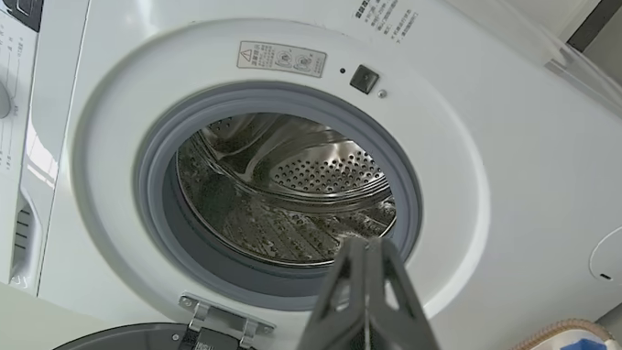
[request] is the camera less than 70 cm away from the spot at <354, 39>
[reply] Yes.
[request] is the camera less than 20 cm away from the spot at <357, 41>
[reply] No.
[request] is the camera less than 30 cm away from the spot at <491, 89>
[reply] No.
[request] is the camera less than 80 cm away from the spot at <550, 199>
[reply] Yes.
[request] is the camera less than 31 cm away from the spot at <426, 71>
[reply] No.
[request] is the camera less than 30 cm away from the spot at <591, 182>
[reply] No.
